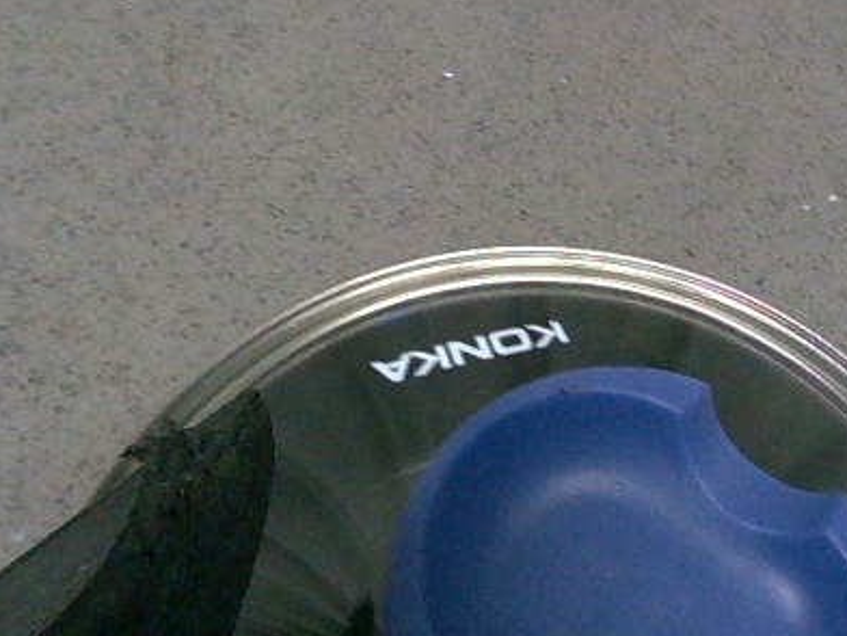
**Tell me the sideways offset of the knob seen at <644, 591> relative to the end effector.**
Right: 0.1cm.

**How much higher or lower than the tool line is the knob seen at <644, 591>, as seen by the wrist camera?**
Down: 1.5cm.

